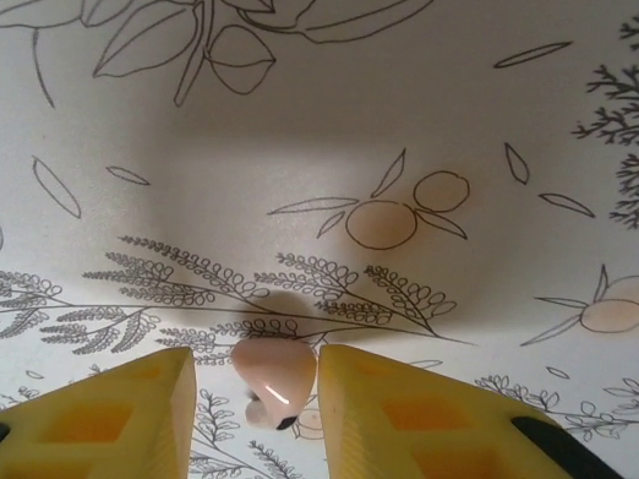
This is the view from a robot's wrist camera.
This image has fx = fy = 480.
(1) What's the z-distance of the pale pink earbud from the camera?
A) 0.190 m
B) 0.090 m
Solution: B
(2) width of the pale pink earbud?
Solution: 0.013 m
